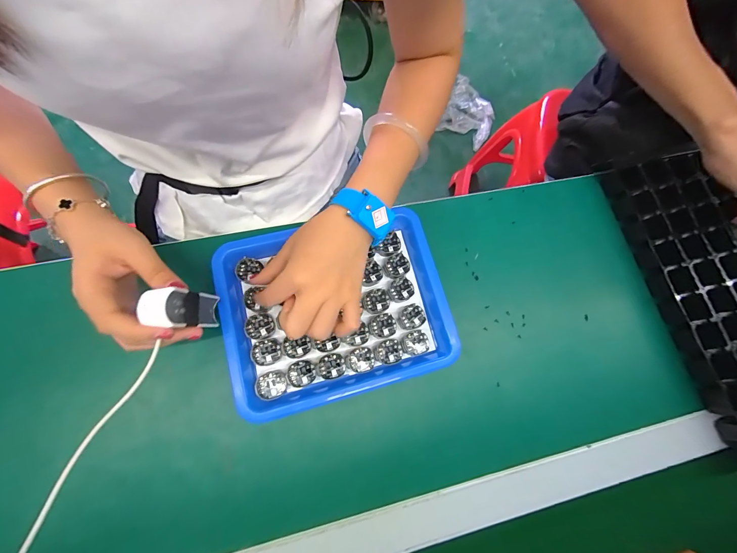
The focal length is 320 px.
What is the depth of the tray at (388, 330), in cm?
32.9
